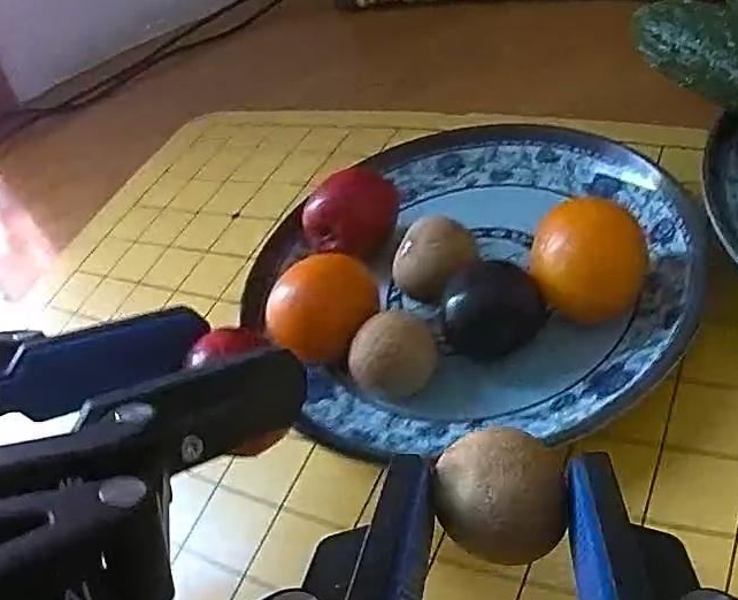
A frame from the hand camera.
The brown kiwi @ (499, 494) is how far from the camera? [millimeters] 108 mm.
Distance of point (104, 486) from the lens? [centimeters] 9.5 cm.
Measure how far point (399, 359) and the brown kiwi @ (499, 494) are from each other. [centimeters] 8.3 cm.
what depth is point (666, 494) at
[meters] 0.159 m.
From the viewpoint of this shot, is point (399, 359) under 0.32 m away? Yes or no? Yes.
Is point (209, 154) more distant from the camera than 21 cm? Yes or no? Yes.
